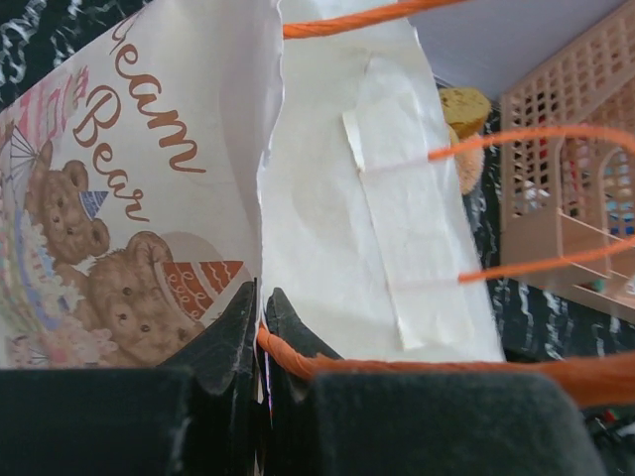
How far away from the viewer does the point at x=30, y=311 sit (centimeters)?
20.8 cm

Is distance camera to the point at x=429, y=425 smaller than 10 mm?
no

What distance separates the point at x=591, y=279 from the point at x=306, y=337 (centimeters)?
60.5 cm

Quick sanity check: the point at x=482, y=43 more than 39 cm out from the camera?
yes

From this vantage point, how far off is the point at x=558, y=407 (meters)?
0.034 m

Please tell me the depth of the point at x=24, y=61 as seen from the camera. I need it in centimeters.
41.5 cm

